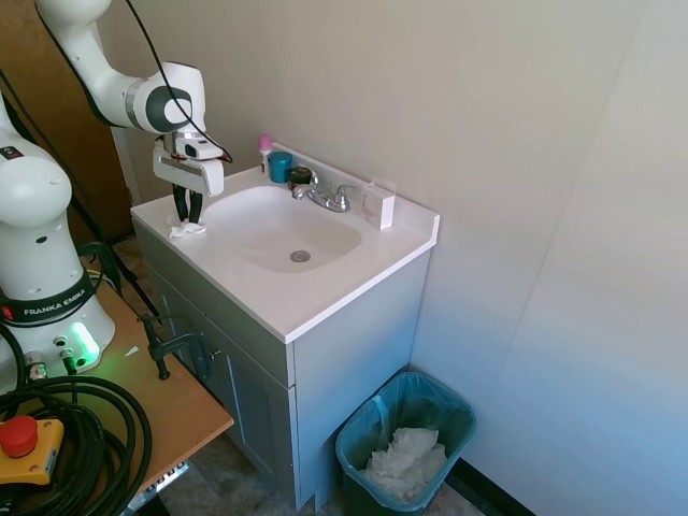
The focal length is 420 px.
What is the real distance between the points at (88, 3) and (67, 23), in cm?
5.7
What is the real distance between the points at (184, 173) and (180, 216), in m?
0.120
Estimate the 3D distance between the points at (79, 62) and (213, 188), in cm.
31.2
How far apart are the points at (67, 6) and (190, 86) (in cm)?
25.9
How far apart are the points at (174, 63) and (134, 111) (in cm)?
13.2
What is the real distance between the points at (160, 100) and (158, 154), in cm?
21.5
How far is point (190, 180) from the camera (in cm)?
92.2
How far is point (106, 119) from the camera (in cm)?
81.4
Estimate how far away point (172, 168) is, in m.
0.945
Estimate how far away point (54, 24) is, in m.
0.650
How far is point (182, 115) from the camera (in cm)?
81.6
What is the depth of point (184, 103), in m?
0.812
